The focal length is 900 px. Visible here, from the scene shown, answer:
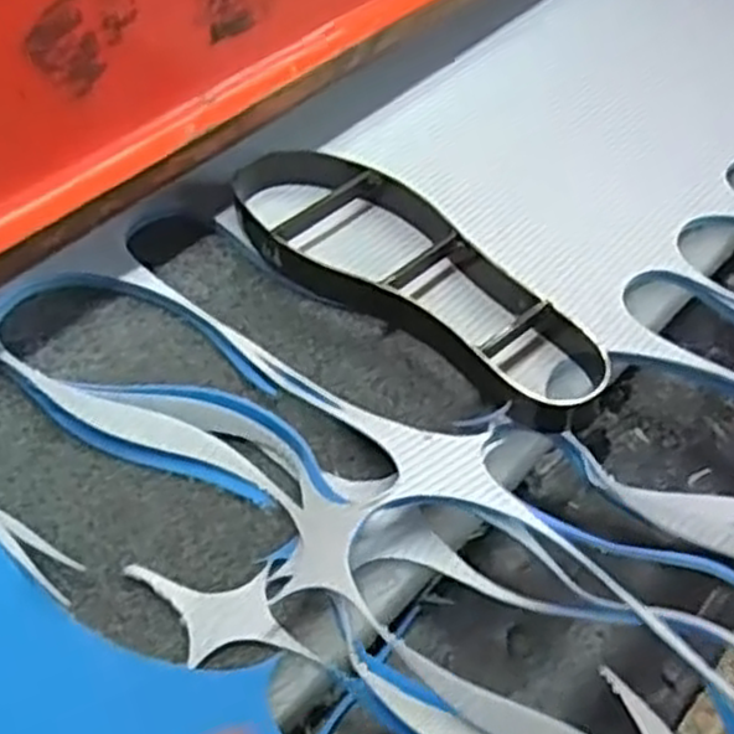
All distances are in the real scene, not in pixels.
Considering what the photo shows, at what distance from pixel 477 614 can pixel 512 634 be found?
2.2cm

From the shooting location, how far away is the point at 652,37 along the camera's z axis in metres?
0.84

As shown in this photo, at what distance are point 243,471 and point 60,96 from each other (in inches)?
8.99

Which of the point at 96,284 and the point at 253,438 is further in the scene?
the point at 96,284

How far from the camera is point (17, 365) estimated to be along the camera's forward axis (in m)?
0.53

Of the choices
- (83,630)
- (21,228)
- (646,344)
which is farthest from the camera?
(646,344)

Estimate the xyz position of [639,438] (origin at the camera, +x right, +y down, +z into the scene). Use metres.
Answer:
(0.176, 0.046, 0.576)

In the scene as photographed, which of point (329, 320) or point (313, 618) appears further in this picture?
point (329, 320)

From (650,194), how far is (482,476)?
1.091ft

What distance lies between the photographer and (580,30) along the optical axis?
85.9cm

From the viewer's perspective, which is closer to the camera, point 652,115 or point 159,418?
point 159,418

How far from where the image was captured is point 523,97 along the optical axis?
0.86 m

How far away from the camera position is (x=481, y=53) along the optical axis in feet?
2.86

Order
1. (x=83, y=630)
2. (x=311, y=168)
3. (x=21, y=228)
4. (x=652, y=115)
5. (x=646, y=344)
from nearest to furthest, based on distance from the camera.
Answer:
1. (x=83, y=630)
2. (x=21, y=228)
3. (x=646, y=344)
4. (x=311, y=168)
5. (x=652, y=115)

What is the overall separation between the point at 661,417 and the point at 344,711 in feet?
0.91

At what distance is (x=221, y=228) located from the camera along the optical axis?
621 millimetres

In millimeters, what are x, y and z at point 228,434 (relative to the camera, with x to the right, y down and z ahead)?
(-78, 38, 514)

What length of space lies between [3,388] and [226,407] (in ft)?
0.45

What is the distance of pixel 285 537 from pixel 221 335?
142 mm

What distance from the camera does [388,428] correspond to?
0.51 meters

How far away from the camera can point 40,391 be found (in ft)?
1.73

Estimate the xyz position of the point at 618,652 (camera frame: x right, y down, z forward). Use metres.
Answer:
(0.134, 0.152, 0.477)

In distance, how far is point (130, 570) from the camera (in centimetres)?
47.4
